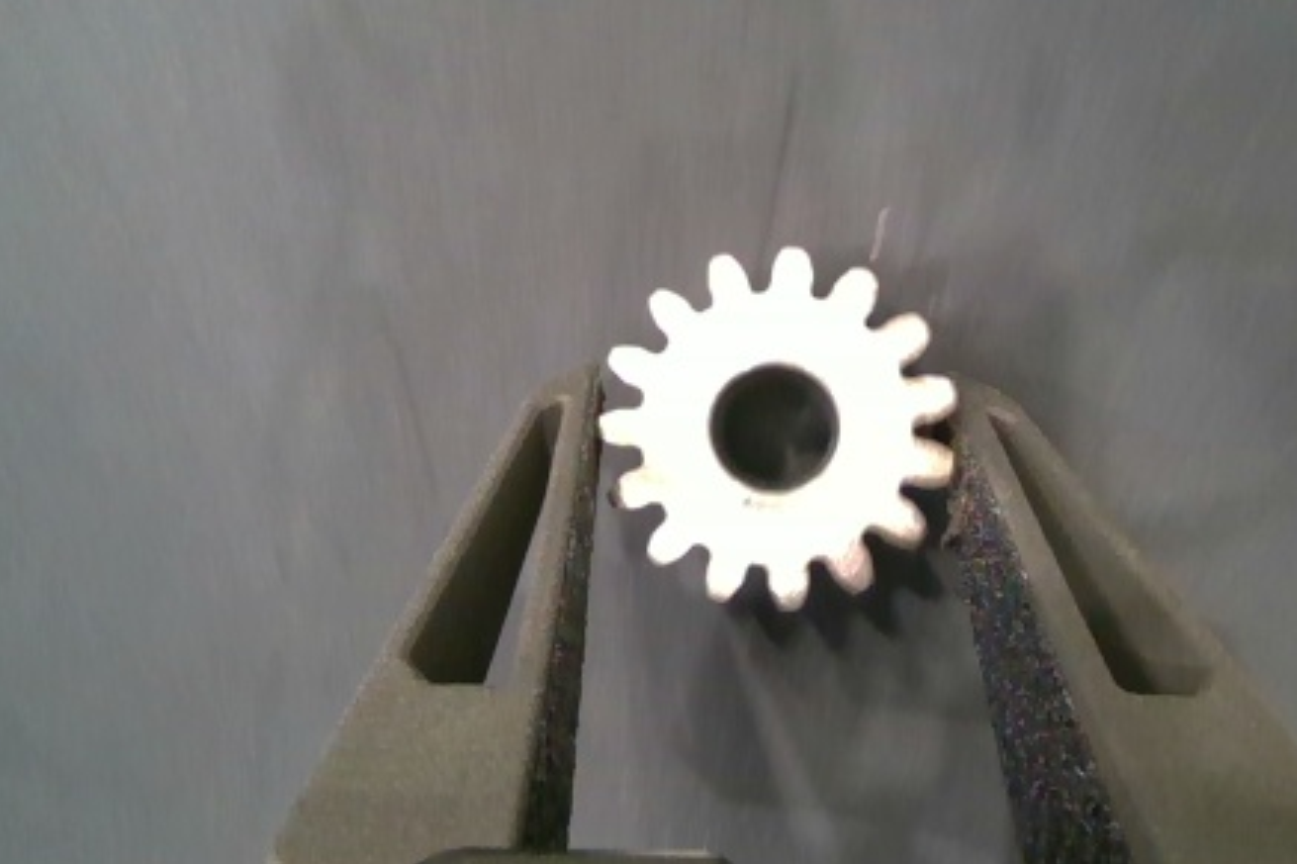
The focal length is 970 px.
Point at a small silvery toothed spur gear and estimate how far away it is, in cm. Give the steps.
Position in the image: (737, 479)
Opposite edges: (643, 462), (946, 380)
Span in the image = √((946 - 643)² + (462 - 380)²) = 314 px
True span ≈ 3.7 cm
Distance from the camera = focal length · true span / span in the image = 970 · 3.7 / 314 = 11.4 cm
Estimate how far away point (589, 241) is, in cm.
13.8
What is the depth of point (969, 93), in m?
0.13
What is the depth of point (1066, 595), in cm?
8.7
